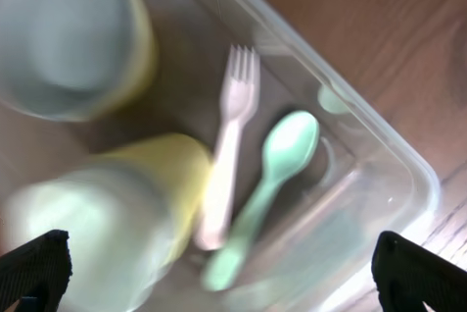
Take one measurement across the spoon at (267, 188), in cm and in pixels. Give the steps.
Actual size: about 16.4 cm
Opposite edges: (218, 289), (306, 112)
Size in the image = sqrt((306 - 218)^2 + (289 - 112)^2) = 198 px
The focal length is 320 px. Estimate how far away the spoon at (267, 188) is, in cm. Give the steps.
Depth = focal length * actual size / size in the image = 320 * 16.4 / 198 = 26.5 cm
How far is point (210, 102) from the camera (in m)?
0.263
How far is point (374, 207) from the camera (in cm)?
24.3
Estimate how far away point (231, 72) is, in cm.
25.7
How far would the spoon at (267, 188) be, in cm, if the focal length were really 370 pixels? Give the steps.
Depth = focal length * actual size / size in the image = 370 * 16.4 / 198 = 30.6 cm
